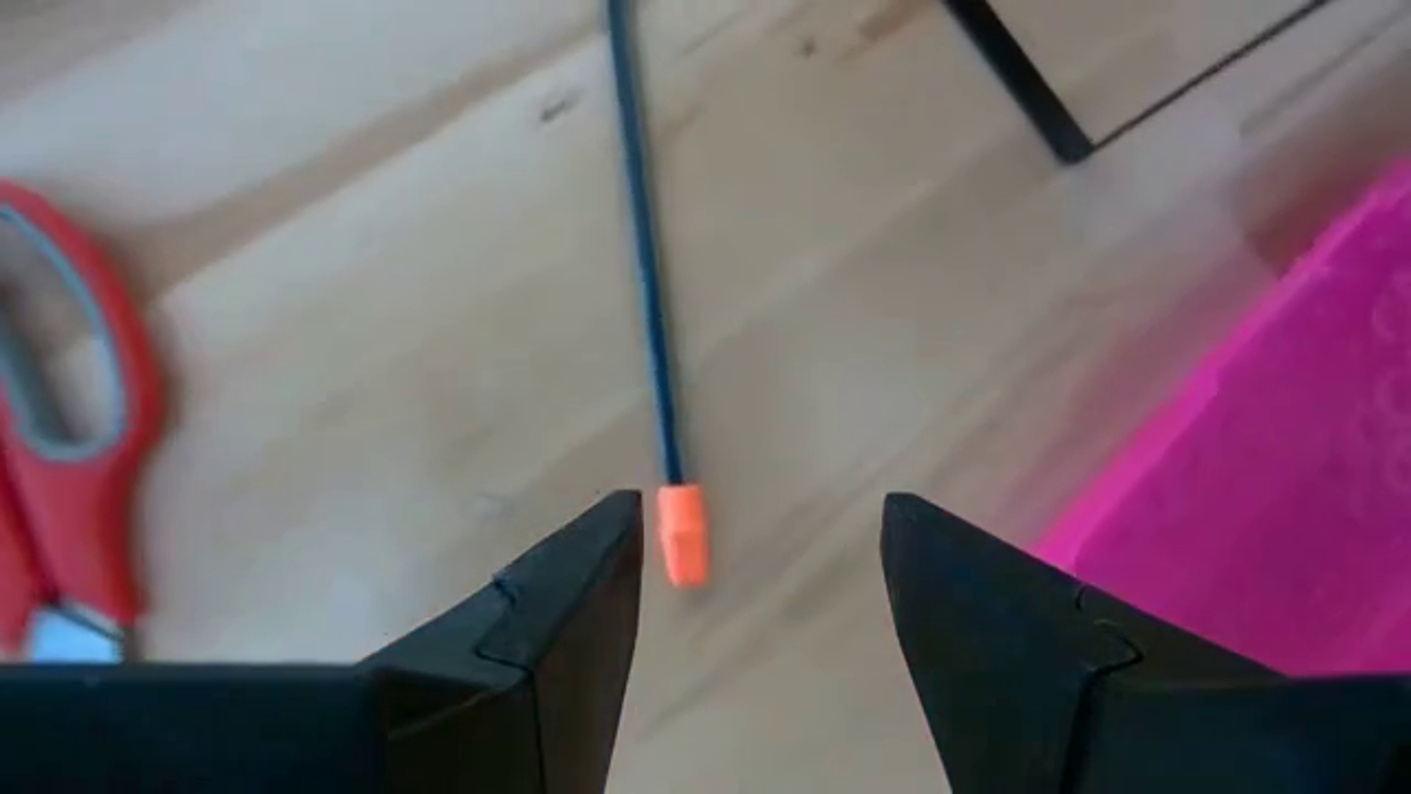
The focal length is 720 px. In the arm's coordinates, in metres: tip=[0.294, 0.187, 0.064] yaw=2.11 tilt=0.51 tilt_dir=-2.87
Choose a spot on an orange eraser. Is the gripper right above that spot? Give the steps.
Orange eraser: pixel (677, 537)
Spot straight below the gripper: (708, 520)
Offset right in the picture ≈ -0.008 m
Offset up in the picture ≈ -0.004 m
Picture right, in the arm's axes = (cos(yaw), sin(yaw)) = (cos(2.11), sin(2.11)) = (-0.513, 0.858)
Picture up, in the arm's axes = (-sin(yaw), cos(yaw)) = (-0.858, -0.513)
Move = offset right × picture right + offset up × picture up = -0.008 × (-0.513, 0.858) + (-0.004) × (-0.858, -0.513) = (0.008, -0.005) m
Goal = tip + move = (0.294, 0.187) + (0.008, -0.005) = (0.302, 0.182) m
Distance to move = √(0.008² + (-0.005)²) = 0.009 m
Lined up (within 0.02 m)? 0.009 < 0.02, so yes
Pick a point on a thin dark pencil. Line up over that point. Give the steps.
Thin dark pencil: pixel (649, 287)
Spot straight below the gripper: (708, 520)
Offset right in the picture ≈ -0.016 m
Offset up in the picture ≈ 0.061 m
Picture right, in the arm's axes = (cos(yaw), sin(yaw)) = (cos(2.11), sin(2.11)) = (-0.513, 0.858)
Picture up, in the arm's axes = (-sin(yaw), cos(yaw)) = (-0.858, -0.513)
Move = offset right × picture right + offset up × picture up = -0.016 × (-0.513, 0.858) + 0.061 × (-0.858, -0.513) = (-0.044, -0.045) m
Goal = tip + move = (0.294, 0.187) + (-0.044, -0.045) = (0.250, 0.142) m
Distance to move = √((-0.044)² + (-0.045)²) = 0.063 m
Lined up before the move (within 0.02 m)? 0.063 ≥ 0.02, so no
